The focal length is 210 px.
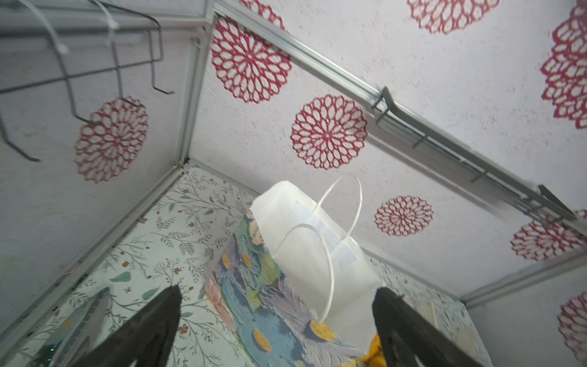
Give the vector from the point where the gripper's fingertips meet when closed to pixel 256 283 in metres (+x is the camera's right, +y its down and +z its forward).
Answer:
(-0.030, 0.077, 0.181)

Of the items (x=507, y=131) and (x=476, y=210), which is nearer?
(x=507, y=131)

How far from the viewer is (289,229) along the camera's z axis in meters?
0.362

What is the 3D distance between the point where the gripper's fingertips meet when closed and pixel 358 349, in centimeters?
17.1

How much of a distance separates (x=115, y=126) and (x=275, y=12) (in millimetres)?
391

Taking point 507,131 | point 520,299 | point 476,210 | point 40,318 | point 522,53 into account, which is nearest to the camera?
point 40,318

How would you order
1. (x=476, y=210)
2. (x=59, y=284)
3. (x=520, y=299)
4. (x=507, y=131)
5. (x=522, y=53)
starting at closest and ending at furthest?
(x=59, y=284)
(x=522, y=53)
(x=507, y=131)
(x=476, y=210)
(x=520, y=299)

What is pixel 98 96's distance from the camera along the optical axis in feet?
1.051

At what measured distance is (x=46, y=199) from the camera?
0.311 m

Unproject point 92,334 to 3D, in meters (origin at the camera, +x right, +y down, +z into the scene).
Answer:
(-0.290, 0.223, 0.319)

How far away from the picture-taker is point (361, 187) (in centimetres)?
63.6

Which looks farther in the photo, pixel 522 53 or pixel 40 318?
pixel 522 53

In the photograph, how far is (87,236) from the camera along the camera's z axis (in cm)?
42.6

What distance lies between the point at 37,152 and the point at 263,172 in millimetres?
486

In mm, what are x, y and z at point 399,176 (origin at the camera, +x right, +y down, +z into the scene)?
(352, -15, 605)

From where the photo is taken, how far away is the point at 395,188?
2.063 ft

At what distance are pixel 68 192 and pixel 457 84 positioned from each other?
0.790 metres

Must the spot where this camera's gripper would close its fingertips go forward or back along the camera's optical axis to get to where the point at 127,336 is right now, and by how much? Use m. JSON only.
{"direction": "back", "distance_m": 0.034}

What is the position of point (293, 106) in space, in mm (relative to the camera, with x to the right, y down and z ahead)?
(35, -187, 550)

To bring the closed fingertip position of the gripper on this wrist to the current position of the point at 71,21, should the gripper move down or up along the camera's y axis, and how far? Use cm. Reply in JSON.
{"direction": "up", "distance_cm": 21.0}

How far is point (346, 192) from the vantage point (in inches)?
26.53

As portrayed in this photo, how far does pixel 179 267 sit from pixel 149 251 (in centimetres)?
6.9

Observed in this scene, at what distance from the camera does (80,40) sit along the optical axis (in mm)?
238

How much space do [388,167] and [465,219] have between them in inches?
12.10

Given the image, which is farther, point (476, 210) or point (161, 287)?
point (476, 210)

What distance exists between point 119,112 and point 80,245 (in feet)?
0.880

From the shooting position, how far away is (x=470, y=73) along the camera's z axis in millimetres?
446
